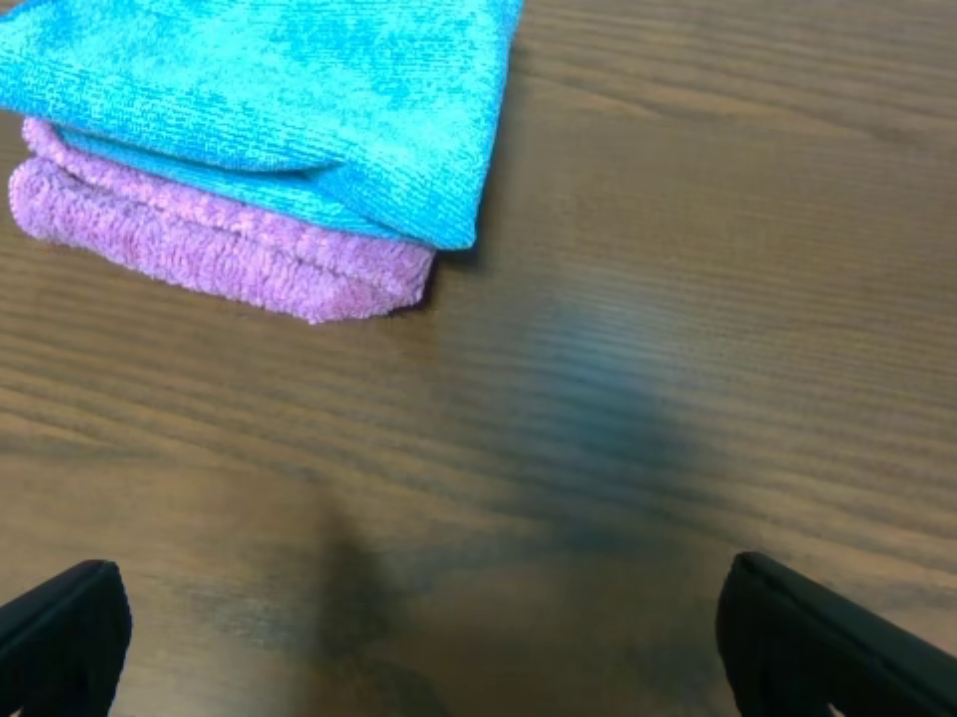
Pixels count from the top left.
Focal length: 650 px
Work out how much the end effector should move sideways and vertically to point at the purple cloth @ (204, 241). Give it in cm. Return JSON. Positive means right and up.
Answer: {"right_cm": -6.8, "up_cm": 1.3}
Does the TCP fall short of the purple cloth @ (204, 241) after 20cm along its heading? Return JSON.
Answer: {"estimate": false}
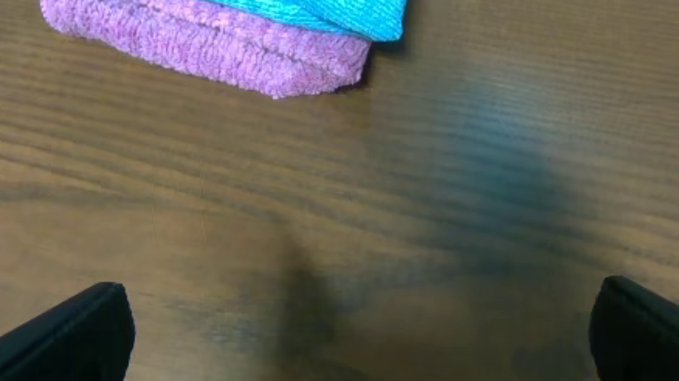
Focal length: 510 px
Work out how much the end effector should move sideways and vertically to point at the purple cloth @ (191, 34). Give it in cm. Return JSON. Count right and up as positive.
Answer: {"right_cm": -6.9, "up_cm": 1.3}
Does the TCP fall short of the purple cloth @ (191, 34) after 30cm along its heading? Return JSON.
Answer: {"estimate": false}
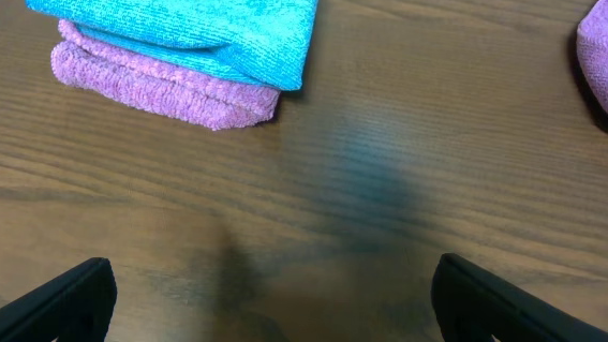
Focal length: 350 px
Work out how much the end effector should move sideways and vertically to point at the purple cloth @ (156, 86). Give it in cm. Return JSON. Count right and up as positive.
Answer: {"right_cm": -6.9, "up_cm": 1.3}
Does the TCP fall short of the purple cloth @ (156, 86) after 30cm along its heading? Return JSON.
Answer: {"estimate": false}
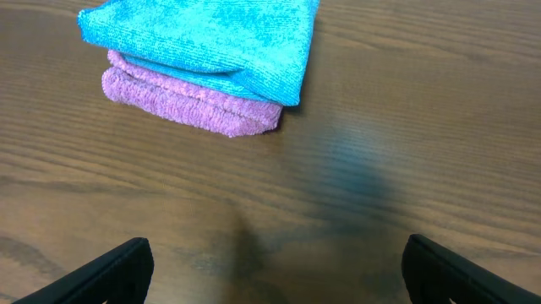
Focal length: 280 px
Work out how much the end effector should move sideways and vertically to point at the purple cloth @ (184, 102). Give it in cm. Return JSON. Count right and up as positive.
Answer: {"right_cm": -6.9, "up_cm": 1.3}
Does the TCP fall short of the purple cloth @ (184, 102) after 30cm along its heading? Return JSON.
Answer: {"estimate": false}
